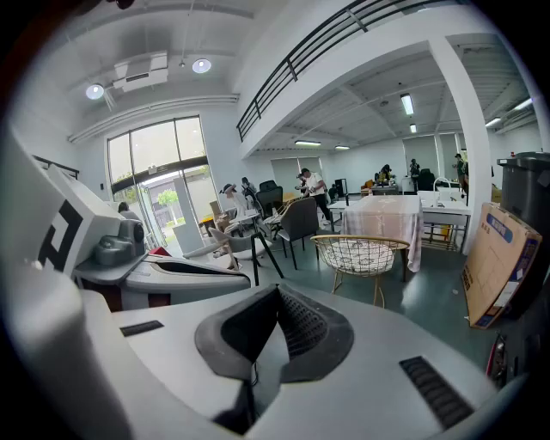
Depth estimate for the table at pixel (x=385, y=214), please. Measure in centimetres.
It's about 80.7 centimeters away.

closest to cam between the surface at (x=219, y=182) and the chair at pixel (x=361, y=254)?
The chair at pixel (x=361, y=254) is nearer.

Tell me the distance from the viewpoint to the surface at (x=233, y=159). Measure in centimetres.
About 414.5 centimeters.

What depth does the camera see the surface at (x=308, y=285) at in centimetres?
I'd estimate 117.8 centimeters.

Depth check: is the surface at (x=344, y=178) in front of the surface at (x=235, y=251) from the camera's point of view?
Nope.

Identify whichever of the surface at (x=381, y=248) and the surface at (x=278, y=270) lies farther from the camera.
My answer is the surface at (x=278, y=270).

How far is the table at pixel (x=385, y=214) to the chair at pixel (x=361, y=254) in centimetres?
About 39.7 centimeters apart.

